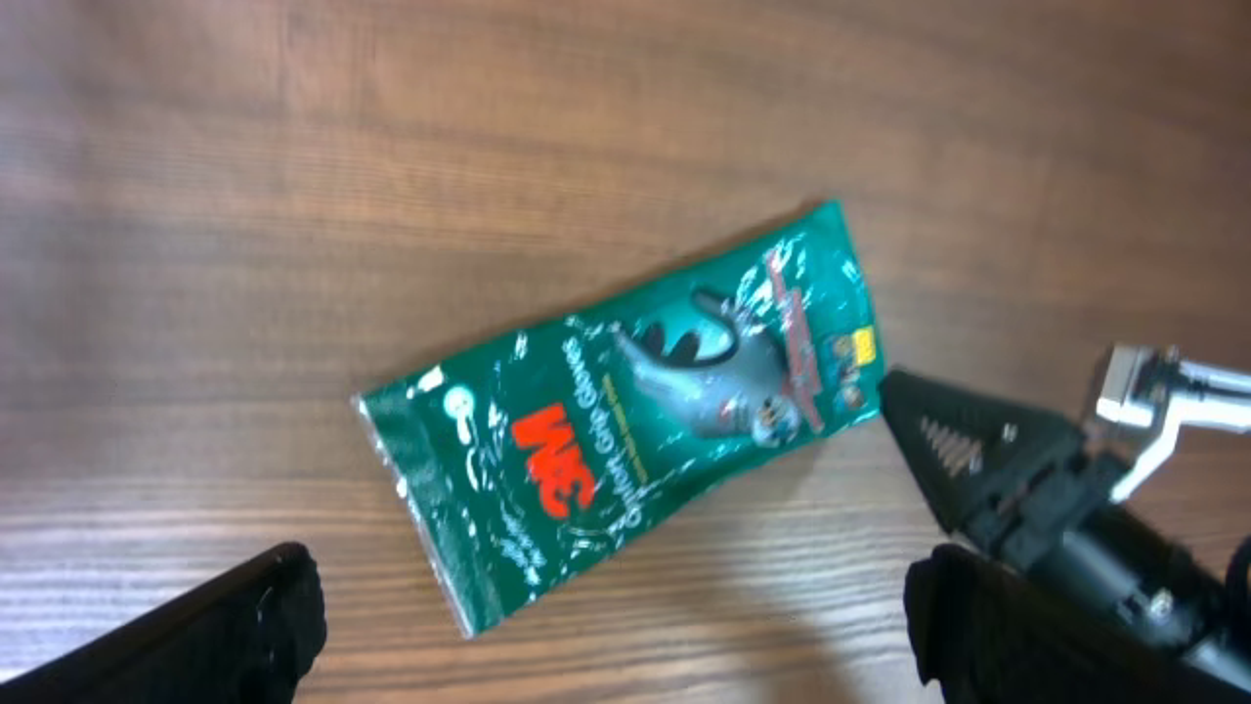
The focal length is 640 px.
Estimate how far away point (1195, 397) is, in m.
0.282
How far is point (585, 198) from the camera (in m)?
0.342
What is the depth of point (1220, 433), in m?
0.536
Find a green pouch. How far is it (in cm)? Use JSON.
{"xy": [554, 439], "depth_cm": 33.4}
